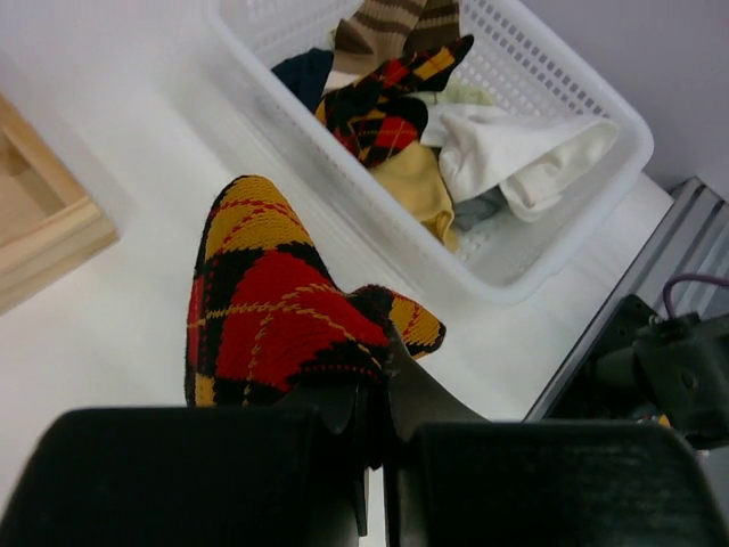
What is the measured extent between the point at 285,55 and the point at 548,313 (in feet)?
1.20

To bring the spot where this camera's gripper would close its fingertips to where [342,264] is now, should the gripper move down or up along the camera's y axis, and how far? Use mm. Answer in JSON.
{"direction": "up", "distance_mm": 28}

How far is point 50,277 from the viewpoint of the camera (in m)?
0.34

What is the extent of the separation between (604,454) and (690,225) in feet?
2.01

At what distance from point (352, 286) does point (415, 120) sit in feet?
0.55

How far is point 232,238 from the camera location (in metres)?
0.12

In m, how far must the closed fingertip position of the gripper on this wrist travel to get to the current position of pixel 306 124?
0.22

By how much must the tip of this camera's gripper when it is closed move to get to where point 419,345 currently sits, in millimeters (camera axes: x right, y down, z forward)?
(17, 7, 12)

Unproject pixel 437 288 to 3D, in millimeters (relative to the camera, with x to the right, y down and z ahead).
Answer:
(63, 14, 417)

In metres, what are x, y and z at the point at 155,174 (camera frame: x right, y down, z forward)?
(-0.192, -0.088, 0.394)

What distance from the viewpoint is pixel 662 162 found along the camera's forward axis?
22.44 inches

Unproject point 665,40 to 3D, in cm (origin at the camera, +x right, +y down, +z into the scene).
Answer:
(32.5, -25.7, 48.5)

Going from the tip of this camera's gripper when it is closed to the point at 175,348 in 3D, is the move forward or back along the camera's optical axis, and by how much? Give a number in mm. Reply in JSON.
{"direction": "forward", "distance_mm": 199}

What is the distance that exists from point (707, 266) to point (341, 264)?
42.3 centimetres

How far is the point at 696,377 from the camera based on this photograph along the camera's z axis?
288 millimetres

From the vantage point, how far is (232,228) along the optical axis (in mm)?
123

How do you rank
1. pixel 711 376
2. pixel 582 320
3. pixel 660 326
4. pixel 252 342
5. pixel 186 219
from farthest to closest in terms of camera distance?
pixel 582 320
pixel 186 219
pixel 660 326
pixel 711 376
pixel 252 342

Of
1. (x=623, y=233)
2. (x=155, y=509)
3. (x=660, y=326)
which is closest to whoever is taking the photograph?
(x=155, y=509)

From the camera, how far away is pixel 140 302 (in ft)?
1.16

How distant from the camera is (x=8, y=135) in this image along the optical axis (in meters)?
0.33

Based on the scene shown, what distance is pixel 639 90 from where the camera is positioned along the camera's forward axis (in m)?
0.53

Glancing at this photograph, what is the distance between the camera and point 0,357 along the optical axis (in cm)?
31.9

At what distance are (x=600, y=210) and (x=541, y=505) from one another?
0.38m

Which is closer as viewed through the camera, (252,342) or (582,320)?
(252,342)

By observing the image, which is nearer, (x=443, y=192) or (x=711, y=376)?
(x=711, y=376)

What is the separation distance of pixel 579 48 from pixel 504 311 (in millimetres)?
364

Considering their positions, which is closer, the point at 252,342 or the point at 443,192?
the point at 252,342
